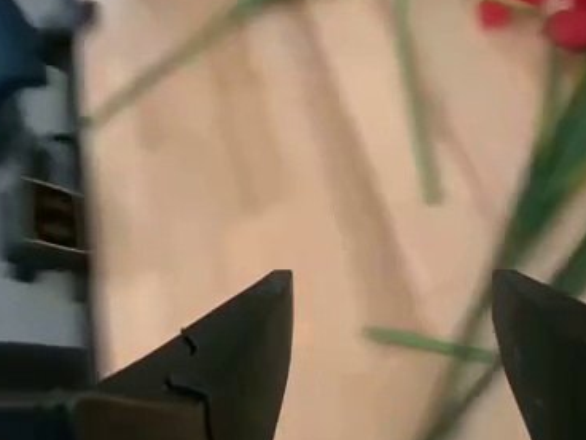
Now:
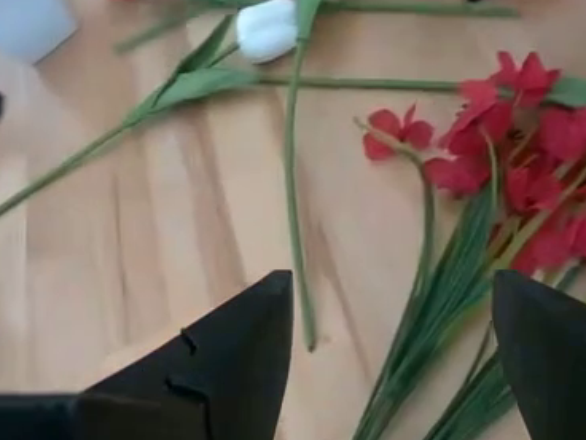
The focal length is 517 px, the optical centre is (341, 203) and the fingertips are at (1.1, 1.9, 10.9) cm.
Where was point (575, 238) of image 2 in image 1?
out of view
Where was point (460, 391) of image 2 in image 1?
out of view
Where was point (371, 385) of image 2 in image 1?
[495, 233]
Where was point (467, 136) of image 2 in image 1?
out of view
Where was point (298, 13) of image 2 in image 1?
out of view
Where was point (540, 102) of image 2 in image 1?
out of view
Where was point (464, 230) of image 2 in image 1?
out of view
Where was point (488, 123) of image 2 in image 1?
out of view
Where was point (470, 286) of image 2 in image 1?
out of view
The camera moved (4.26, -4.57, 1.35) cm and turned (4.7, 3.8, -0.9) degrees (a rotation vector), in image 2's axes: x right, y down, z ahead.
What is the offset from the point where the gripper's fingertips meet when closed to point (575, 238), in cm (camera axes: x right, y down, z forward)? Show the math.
In image 1: out of view, so can't triangulate
Depth by eye ≈ 21.7 cm
Right of the camera = (x − centre x) × depth ÷ focal length = (575 − 341) × 21.7 ÷ 517 = 9.8 cm
Down from the camera = (y − centre y) × depth ÷ focal length = (238 − 203) × 21.7 ÷ 517 = 1.5 cm
Offset = (right, down, depth) − fingertips = (9.8, 1.5, 21.7) − (1.1, 1.9, 10.9) = (8.7, -0.4, 10.8) cm
Between the fingers? no
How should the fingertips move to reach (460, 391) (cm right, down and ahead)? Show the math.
In image 1: out of view, so can't triangulate
Depth by eye ≈ 21.4 cm
Right of the camera = (x − centre x) × depth ÷ focal length = (460 − 341) × 21.4 ÷ 517 = 4.9 cm
Down from the camera = (y − centre y) × depth ÷ focal length = (391 − 203) × 21.4 ÷ 517 = 7.8 cm
Offset = (right, down, depth) − fingertips = (4.9, 7.8, 21.4) − (1.1, 1.9, 10.9) = (3.8, 5.9, 10.5) cm
Between the fingers? no
